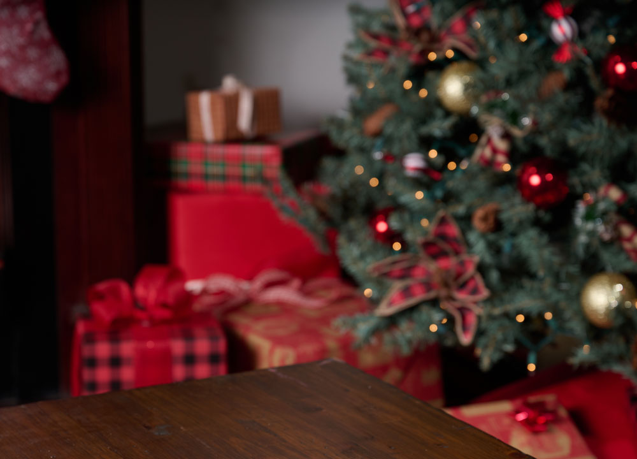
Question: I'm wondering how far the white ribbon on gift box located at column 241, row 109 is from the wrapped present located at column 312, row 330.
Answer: ~1.4 ft.

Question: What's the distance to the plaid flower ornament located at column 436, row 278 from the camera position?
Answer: ~5.3 ft.

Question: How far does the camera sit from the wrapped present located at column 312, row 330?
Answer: ~5.4 ft.

